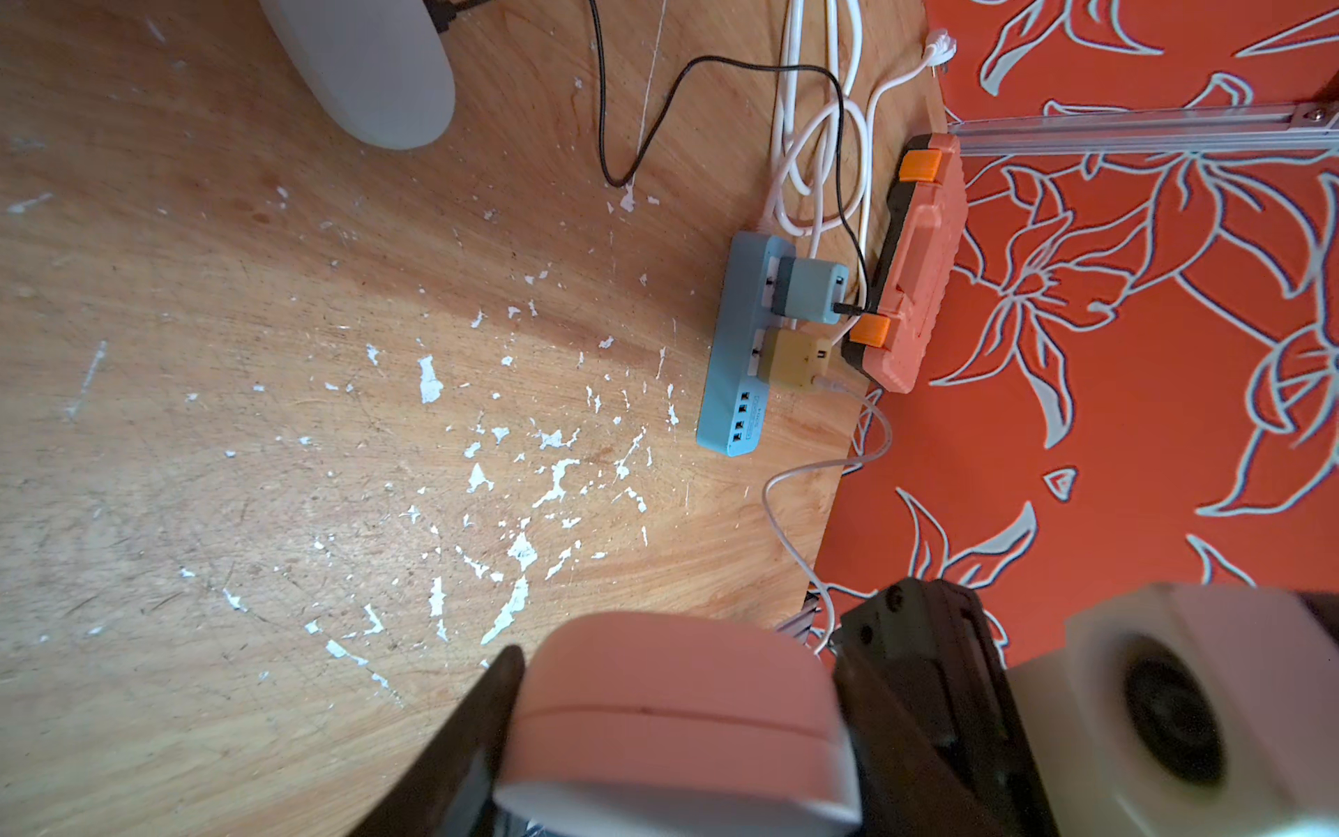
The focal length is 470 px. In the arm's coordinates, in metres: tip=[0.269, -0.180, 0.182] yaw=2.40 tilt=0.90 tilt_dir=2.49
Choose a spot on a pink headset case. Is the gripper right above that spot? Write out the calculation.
Pink headset case: at (674, 717)
Spot straight below the gripper: (360, 433)
Offset right in the image ≈ -0.019 m (as if seen from straight overhead; perspective puts the point's pixel right of the landing spot)
Offset up in the image ≈ 0.019 m (as if seen from straight overhead; perspective puts the point's pixel below the landing spot)
Image right, in the arm's axes = (cos(yaw), sin(yaw)) = (cos(2.40), sin(2.40)) = (-0.737, 0.675)
Image up, in the arm's axes = (-sin(yaw), cos(yaw)) = (-0.675, -0.737)
Move = offset right × image right + offset up × image up = -0.019 × (-0.737, 0.675) + 0.019 × (-0.675, -0.737) = (0.001, -0.027) m
Target = tip + move = (0.269, -0.180) + (0.001, -0.027) = (0.270, -0.207) m
Length of the move = √(0.001² + (-0.027)²) = 0.027 m
Lined up (within 0.02 m)? 0.027 ≥ 0.02, so no
